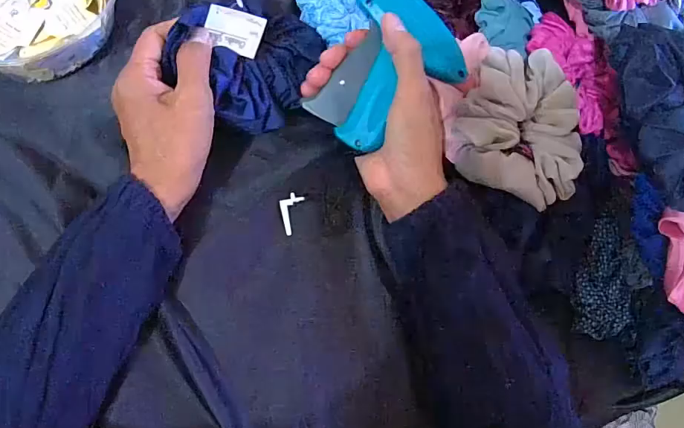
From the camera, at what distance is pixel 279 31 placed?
0.347 metres

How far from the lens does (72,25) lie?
0.956 feet

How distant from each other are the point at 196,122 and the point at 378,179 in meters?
0.134

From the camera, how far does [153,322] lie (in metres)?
0.280

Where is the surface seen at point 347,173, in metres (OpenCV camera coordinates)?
(0.005, -0.032, 0.363)

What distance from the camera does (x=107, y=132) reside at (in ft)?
1.019

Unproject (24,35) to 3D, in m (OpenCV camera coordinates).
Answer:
(-0.239, -0.154, 0.281)

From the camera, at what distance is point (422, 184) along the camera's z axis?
312mm

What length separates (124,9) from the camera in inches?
13.67

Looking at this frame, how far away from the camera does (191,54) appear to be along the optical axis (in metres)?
0.276

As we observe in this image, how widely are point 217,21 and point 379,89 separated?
0.122 metres

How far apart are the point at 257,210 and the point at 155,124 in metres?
0.103

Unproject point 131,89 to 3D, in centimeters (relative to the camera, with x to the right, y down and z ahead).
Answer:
(-12.9, -8.3, 26.2)

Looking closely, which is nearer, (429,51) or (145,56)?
(145,56)

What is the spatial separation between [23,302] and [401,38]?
1.009ft

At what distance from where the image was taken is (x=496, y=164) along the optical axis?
0.336 metres

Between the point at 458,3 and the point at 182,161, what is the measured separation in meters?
0.334

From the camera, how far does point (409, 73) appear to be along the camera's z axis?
0.986 feet

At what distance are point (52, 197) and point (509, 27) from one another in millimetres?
412
